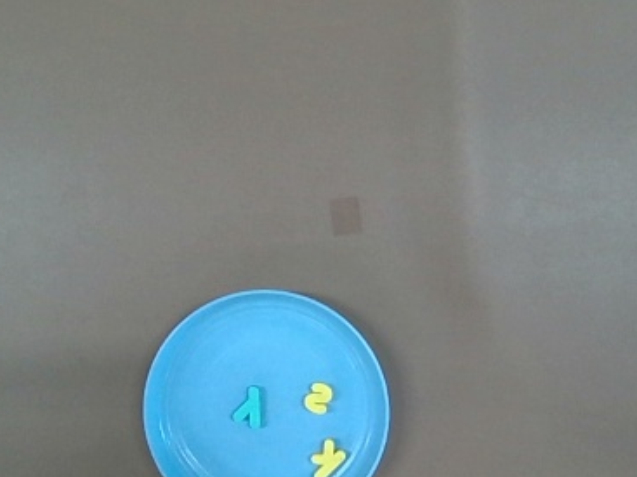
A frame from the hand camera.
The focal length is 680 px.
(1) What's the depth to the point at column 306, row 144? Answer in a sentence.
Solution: The point at column 306, row 144 appears at a camera distance of 55.6 centimetres.
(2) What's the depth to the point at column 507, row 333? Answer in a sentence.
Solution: The point at column 507, row 333 appears at a camera distance of 54.3 centimetres.
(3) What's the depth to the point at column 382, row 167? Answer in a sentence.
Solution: The point at column 382, row 167 appears at a camera distance of 55.3 centimetres.
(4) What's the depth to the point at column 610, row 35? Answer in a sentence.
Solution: The point at column 610, row 35 appears at a camera distance of 54.9 centimetres.
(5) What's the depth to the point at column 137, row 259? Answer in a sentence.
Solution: The point at column 137, row 259 appears at a camera distance of 55.9 centimetres.
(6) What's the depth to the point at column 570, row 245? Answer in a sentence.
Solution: The point at column 570, row 245 appears at a camera distance of 54.4 centimetres.
